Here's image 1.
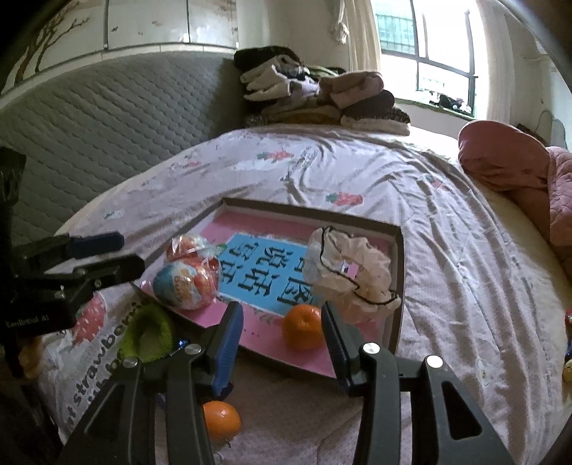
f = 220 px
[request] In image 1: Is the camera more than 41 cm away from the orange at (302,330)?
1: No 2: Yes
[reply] 1
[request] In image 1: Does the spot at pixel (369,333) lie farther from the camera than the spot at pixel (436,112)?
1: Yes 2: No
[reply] 2
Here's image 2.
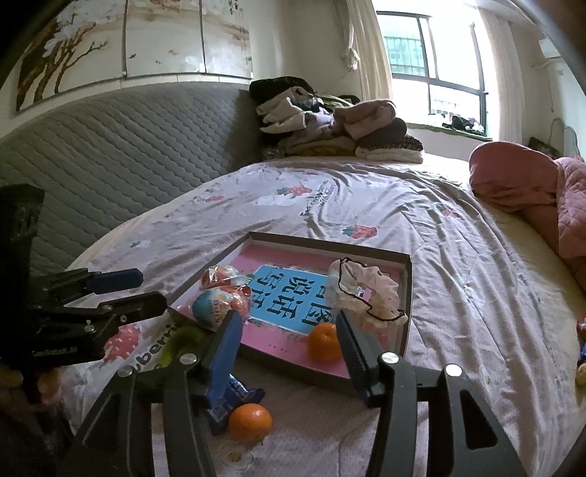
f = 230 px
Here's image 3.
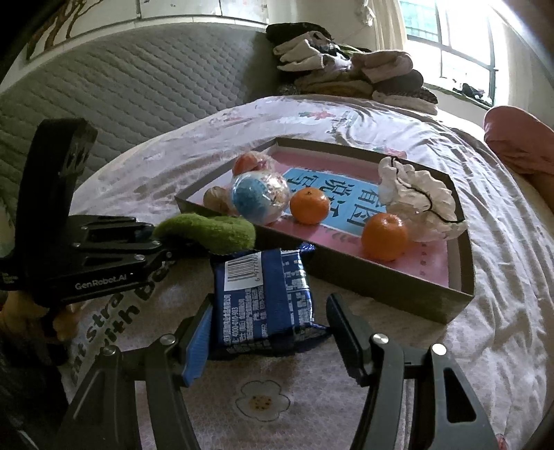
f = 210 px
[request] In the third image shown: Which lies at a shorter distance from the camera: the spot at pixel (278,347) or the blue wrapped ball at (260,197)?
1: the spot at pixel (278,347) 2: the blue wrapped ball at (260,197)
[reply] 1
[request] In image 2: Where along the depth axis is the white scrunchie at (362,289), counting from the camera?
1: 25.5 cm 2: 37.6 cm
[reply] 1
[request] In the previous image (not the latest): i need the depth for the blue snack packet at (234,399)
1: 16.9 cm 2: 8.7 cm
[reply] 1
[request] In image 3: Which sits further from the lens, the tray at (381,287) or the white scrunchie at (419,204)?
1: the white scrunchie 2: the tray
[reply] 1
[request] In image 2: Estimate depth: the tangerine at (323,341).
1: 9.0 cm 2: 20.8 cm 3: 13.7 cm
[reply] 2
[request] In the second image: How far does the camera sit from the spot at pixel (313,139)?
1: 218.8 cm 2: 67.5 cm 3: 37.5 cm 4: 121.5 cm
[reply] 4
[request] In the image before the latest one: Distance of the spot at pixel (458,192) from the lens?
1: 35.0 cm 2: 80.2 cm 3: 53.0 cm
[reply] 3
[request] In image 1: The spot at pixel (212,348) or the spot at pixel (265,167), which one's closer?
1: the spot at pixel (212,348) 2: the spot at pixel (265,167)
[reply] 1
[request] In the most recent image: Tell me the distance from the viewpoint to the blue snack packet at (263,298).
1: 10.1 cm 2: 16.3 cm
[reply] 1
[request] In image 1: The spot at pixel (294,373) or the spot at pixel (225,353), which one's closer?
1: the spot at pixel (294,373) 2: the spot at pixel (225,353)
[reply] 2
